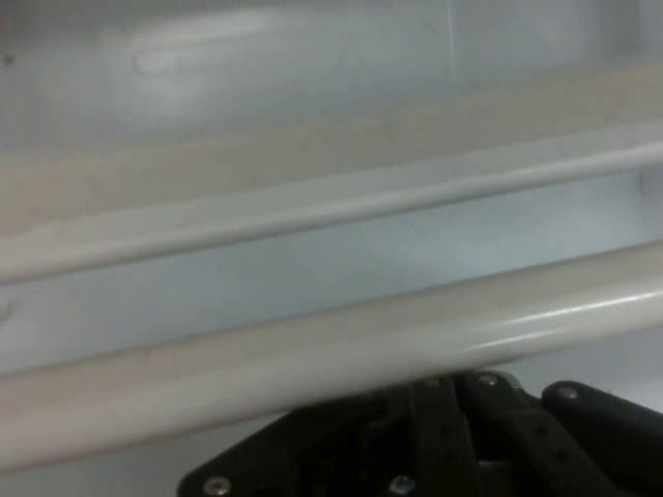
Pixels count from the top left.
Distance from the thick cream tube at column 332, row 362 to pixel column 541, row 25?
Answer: 0.260 m
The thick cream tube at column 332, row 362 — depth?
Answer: 0.151 m
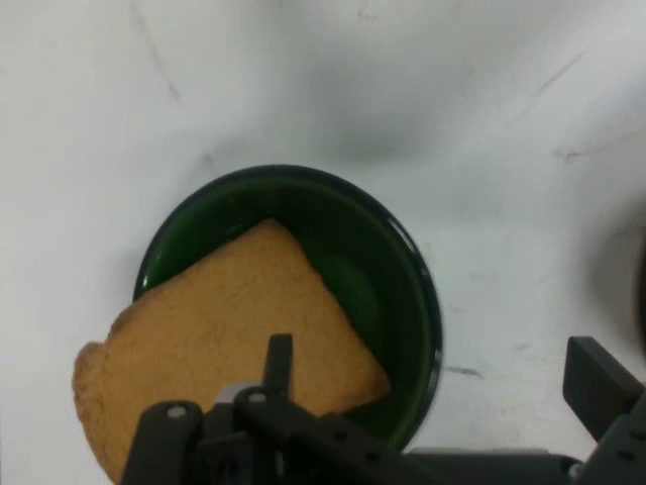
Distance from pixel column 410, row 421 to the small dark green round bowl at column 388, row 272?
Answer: 0.067 m
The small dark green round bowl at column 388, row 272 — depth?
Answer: 0.286 m
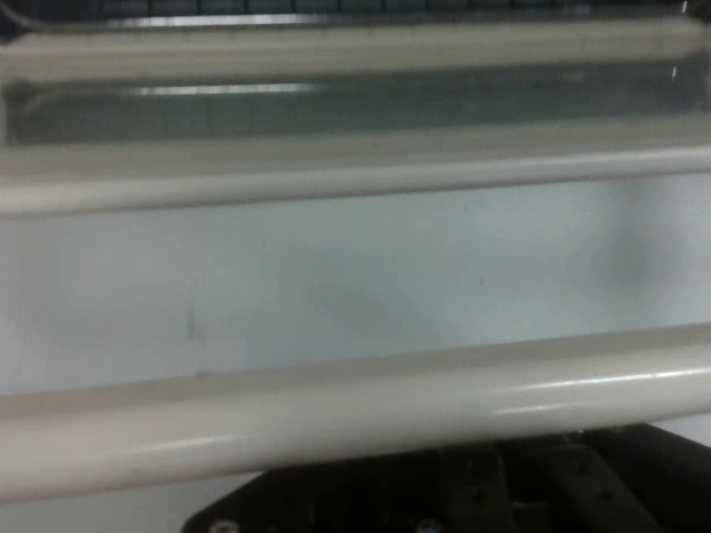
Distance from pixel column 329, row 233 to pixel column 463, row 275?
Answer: 0.071 m
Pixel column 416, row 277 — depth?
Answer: 0.348 m
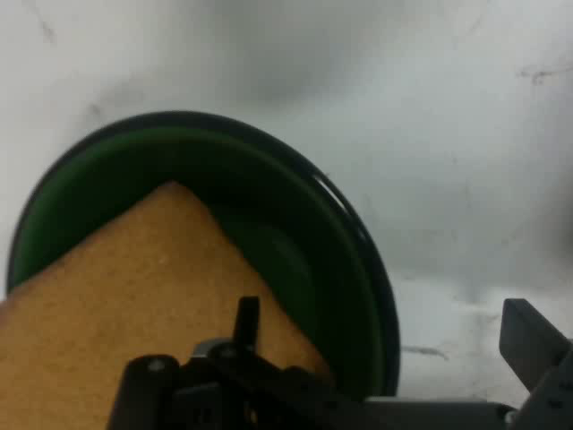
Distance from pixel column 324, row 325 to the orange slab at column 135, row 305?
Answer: 0.076 m
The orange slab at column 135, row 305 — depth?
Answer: 0.207 m
